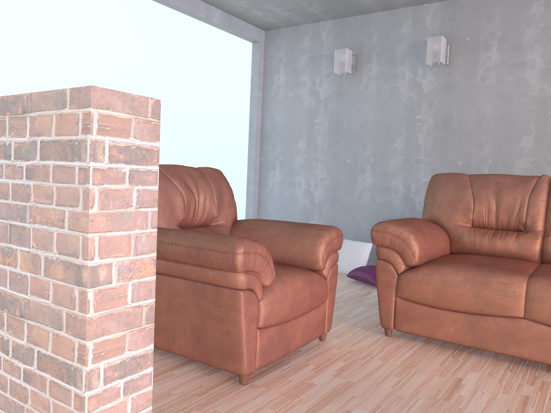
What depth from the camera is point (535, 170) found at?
379cm

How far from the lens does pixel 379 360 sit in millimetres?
2347

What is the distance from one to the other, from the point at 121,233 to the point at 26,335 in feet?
1.28

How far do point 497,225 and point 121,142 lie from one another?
2.60 m

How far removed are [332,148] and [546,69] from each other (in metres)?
1.93

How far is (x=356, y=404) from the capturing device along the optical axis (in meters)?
1.87

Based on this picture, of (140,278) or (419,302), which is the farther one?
(419,302)

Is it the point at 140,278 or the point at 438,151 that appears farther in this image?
the point at 438,151

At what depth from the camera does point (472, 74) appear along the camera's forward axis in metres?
4.03

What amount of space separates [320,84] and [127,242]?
4.02 metres

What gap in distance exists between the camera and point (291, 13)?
4633 mm

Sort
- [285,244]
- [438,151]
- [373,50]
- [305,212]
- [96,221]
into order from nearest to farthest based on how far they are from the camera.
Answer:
[96,221] → [285,244] → [438,151] → [373,50] → [305,212]

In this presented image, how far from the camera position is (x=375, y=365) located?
2.28 metres

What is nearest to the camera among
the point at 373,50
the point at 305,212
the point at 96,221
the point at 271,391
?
the point at 96,221

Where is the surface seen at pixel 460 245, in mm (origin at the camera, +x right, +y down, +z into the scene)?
(1175, 247, 3024)

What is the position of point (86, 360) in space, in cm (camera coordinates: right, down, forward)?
(-43, 35, 108)

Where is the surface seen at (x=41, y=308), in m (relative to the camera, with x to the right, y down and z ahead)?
(-0.58, 0.25, 1.18)

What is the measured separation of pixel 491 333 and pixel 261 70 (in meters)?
3.77

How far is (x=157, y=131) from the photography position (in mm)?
1209

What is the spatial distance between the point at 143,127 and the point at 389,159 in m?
3.58

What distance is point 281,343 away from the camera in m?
2.17

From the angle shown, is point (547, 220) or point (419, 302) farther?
point (547, 220)

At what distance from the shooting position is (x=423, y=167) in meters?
4.28
